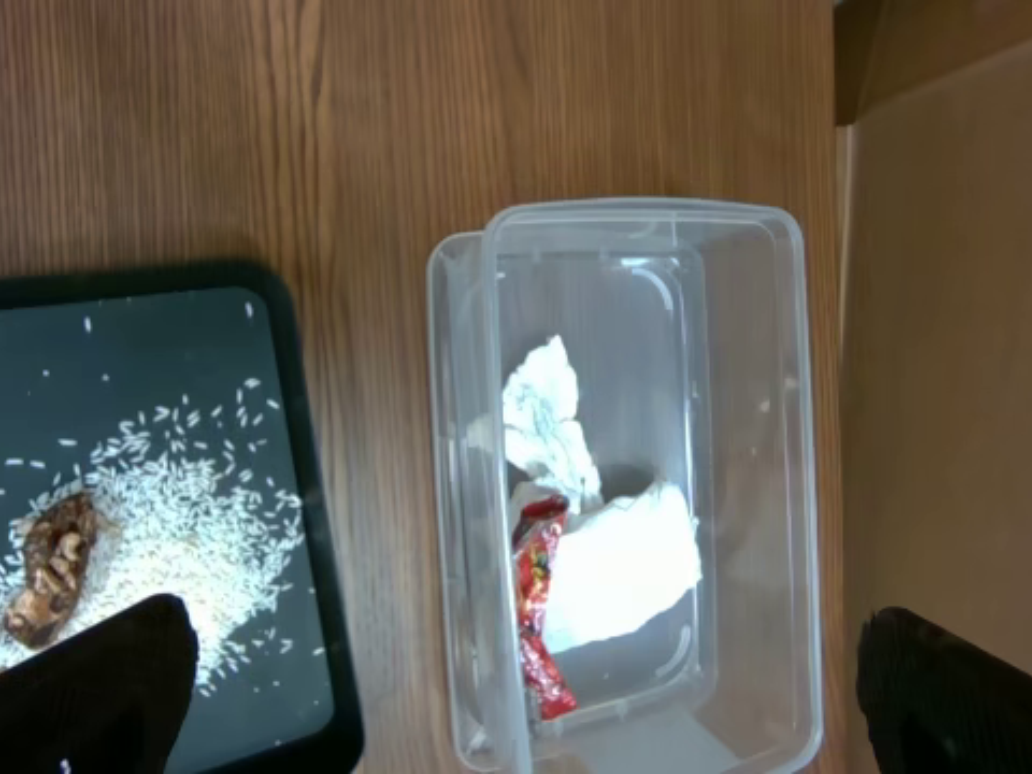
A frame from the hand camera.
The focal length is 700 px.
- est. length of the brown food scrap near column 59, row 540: 7 centimetres
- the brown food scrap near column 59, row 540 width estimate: 3 centimetres
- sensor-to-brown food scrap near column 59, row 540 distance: 32 centimetres
